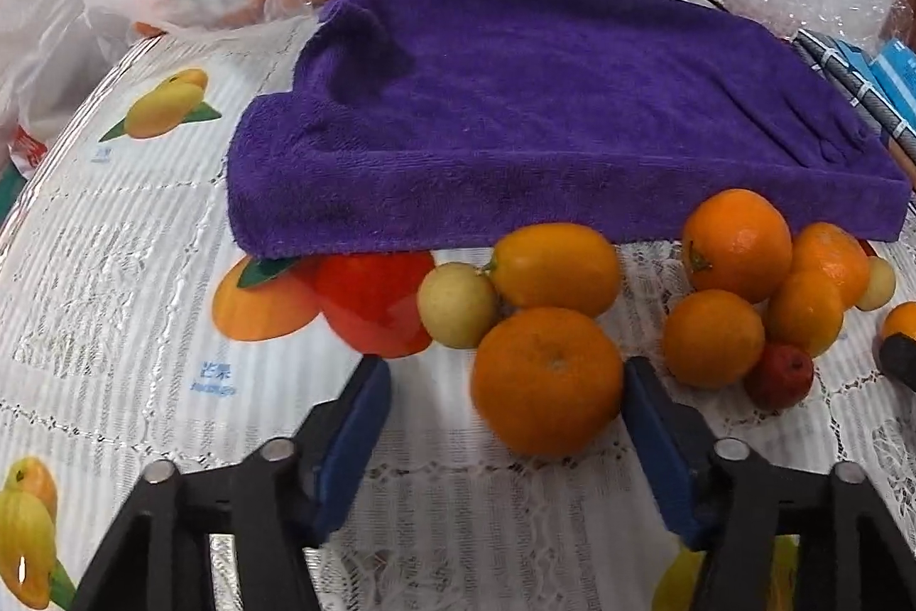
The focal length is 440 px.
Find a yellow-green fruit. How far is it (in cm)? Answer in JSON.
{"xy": [455, 305], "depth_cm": 12.2}
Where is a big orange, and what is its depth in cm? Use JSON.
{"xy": [546, 381], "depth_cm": 10.0}
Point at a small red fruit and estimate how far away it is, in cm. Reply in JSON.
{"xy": [780, 375], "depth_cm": 12.0}
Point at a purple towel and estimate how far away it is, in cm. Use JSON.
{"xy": [546, 99], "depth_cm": 21.8}
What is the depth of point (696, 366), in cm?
11.9
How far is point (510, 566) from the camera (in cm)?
9.4
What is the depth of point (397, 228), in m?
0.143
